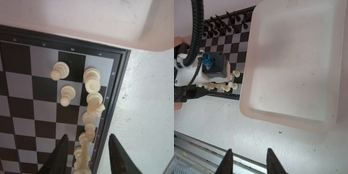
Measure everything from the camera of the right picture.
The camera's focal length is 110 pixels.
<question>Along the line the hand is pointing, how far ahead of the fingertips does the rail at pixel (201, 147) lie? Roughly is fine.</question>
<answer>0.18 metres.</answer>
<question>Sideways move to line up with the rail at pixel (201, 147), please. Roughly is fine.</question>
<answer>Left by 0.15 metres.</answer>
